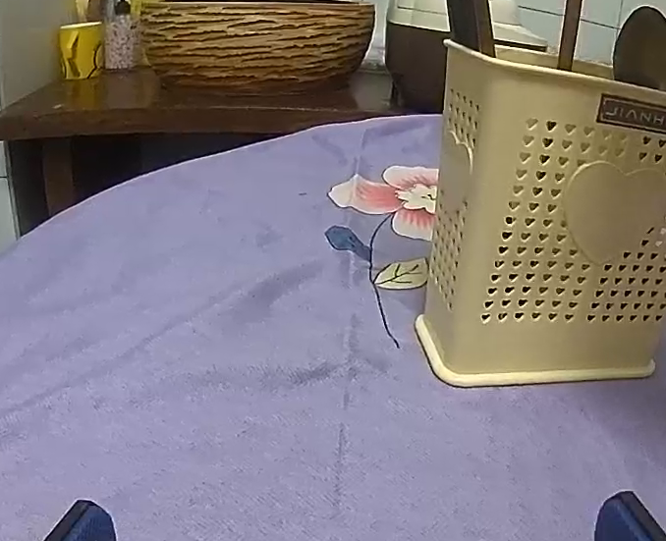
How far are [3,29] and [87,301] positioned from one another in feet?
2.365

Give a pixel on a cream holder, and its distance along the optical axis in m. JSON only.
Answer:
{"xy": [585, 222], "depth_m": 0.247}

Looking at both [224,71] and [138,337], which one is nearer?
[138,337]

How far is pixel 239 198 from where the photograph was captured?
1.539 feet

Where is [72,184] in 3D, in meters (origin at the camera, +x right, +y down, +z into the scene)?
(-0.395, -0.137, 0.852)

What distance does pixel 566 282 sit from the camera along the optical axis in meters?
0.265

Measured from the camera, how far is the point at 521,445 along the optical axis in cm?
24.9

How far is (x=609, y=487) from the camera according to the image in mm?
227

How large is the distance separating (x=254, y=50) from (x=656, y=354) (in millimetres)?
674

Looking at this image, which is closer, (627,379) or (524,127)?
(524,127)

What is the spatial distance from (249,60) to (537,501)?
73.9 centimetres

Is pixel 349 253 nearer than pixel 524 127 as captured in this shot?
No

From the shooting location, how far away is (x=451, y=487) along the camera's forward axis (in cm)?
22.5

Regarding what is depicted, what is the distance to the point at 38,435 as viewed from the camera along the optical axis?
23.1 centimetres

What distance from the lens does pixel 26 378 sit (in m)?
0.263

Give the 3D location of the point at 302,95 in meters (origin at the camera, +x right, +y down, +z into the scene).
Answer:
(-0.047, -0.259, 0.867)

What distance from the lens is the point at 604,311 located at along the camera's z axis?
0.904 feet

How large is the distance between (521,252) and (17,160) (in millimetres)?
881
